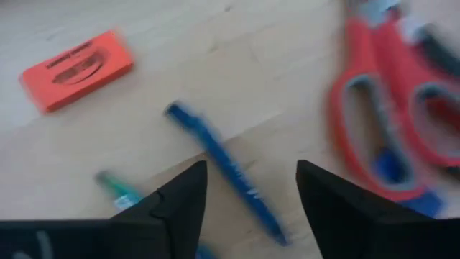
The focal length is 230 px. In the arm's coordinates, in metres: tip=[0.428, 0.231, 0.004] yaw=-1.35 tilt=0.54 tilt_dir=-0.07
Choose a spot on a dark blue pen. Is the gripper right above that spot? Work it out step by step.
Dark blue pen: at (230, 168)
Going straight down, the gripper lands at: (251, 172)
Offset right in the image: about -0.011 m
Offset up in the image: about 0.002 m
Image right, in the arm's axes = (cos(yaw), sin(yaw)) = (cos(-1.35), sin(-1.35)) = (0.219, -0.976)
Image up, in the arm's axes = (-sin(yaw), cos(yaw)) = (0.976, 0.219)
Move = offset right * image right + offset up * image up = -0.011 * (0.219, -0.976) + 0.002 * (0.976, 0.219) = (0.000, 0.011) m
Target = tip + move = (0.428, 0.231) + (0.000, 0.011) = (0.428, 0.242) m
Length of the move = sqrt(0.000^2 + 0.011^2) = 0.011 m
Lined up (within 0.02 m)? 0.011 < 0.02, so yes
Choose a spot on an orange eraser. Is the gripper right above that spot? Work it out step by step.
Orange eraser: at (75, 68)
Going straight down, the gripper lands at: (251, 172)
Offset right in the image: about -0.081 m
Offset up in the image: about 0.046 m
Image right, in the arm's axes = (cos(yaw), sin(yaw)) = (cos(-1.35), sin(-1.35)) = (0.219, -0.976)
Image up, in the arm's axes = (-sin(yaw), cos(yaw)) = (0.976, 0.219)
Move = offset right * image right + offset up * image up = -0.081 * (0.219, -0.976) + 0.046 * (0.976, 0.219) = (0.027, 0.089) m
Target = tip + move = (0.428, 0.231) + (0.027, 0.089) = (0.455, 0.320) m
Length of the move = sqrt(0.027^2 + 0.089^2) = 0.093 m
Lined up (within 0.02 m)? 0.093 >= 0.02, so no
